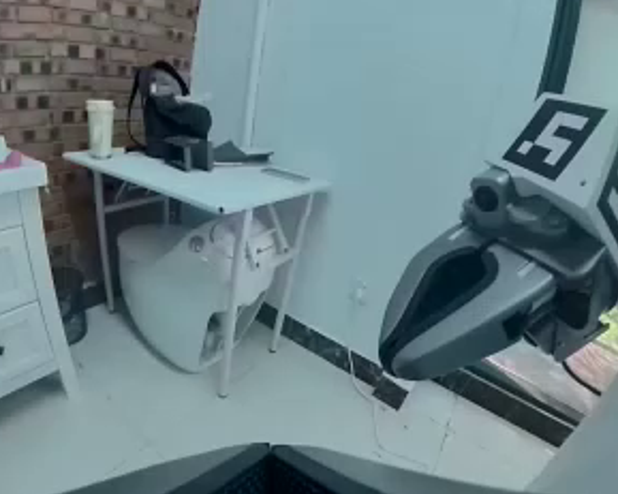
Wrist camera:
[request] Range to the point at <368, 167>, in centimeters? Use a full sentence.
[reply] The point at <368, 167> appears at a camera distance of 119.4 centimeters.
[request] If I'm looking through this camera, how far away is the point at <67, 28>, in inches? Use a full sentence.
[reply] Looking through the camera, the point at <67, 28> is about 35.8 inches away.
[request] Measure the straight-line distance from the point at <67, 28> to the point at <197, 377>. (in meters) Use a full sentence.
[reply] The segment joining the point at <67, 28> and the point at <197, 377> has a length of 1.468 meters.
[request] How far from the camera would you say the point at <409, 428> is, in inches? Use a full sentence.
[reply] In this image, the depth of the point at <409, 428> is roughly 45.2 inches.
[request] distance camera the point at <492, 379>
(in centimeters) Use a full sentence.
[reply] In camera coordinates, the point at <492, 379> has a depth of 128.4 centimeters.
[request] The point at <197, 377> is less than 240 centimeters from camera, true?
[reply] Yes
